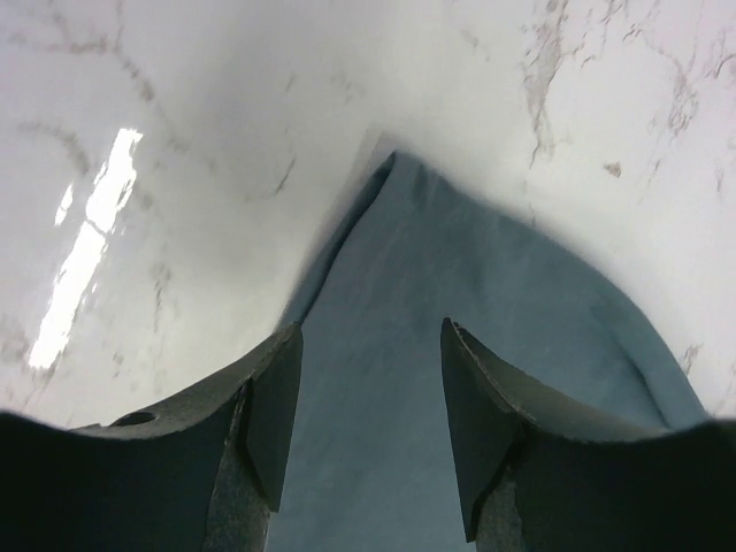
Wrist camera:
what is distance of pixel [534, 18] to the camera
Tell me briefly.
Depth: 167 mm.

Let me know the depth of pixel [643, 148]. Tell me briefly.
The camera is 207 mm from pixel [643, 148].

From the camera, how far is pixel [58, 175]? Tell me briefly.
Close to 134 mm.

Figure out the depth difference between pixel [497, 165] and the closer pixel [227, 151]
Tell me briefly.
Pixel [497, 165] is 37 mm farther back.

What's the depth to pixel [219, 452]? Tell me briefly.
About 70 mm.

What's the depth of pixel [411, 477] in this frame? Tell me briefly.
It's 232 mm away.

